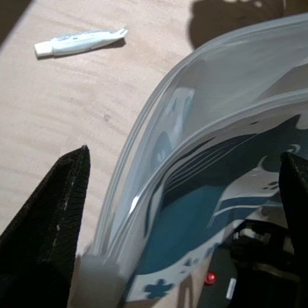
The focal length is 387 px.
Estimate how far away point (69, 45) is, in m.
0.292
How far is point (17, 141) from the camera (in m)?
0.268
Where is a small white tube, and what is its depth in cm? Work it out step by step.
Pixel: (79, 42)
Endpoints: (35, 51), (127, 33)
Apparent span = sqrt((127 - 35)^2 + (51 - 33)^2) = 94 px
Physical span: about 7.2 cm
Depth = focal length * physical span / apparent span = 387 * 7.2 / 94 = 29.6 cm
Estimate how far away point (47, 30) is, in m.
0.305
